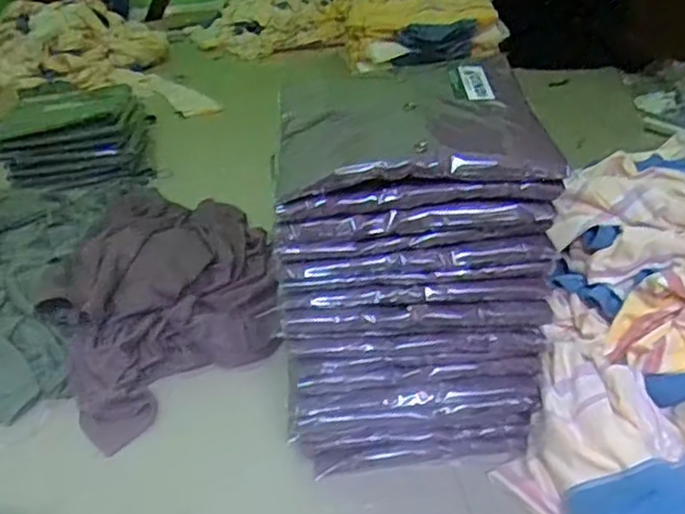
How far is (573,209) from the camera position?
869 millimetres

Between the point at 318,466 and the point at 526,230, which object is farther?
the point at 318,466

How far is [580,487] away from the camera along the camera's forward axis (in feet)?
2.147

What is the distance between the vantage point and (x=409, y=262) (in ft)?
2.186

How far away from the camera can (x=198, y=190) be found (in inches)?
55.34

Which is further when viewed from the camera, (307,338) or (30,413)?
(30,413)

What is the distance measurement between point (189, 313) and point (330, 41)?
5.614ft

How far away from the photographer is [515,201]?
63.0cm

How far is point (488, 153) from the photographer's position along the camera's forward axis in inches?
24.09

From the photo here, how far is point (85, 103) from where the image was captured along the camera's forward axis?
1489 mm

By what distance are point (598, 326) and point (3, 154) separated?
1257 mm

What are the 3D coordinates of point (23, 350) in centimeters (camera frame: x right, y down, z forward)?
(-43.5, 12.8, 92.2)

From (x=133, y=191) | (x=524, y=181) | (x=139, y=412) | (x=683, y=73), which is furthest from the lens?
(x=683, y=73)

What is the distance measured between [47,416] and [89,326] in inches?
5.45

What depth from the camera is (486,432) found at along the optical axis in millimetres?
770

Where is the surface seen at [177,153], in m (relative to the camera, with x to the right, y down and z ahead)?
(-0.396, -0.248, 1.645)

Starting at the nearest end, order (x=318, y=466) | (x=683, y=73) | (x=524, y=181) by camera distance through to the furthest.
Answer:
(x=524, y=181), (x=318, y=466), (x=683, y=73)

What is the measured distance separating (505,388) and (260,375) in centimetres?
31.7

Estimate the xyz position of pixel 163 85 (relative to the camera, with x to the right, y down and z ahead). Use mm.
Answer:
(-552, -529, 2112)

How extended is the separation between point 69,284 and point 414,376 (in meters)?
0.565

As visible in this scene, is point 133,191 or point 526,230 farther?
point 133,191

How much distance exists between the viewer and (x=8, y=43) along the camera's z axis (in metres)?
2.281
